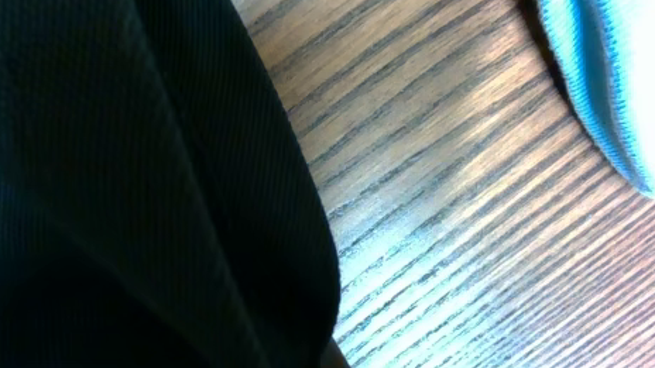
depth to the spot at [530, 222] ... 0.11 m.
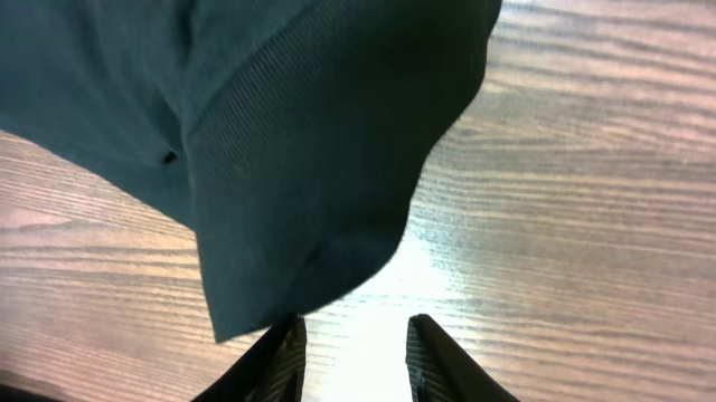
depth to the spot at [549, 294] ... 0.19 m.
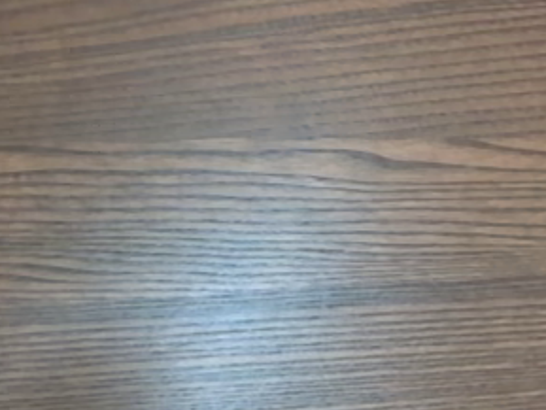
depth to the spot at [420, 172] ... 0.31 m.
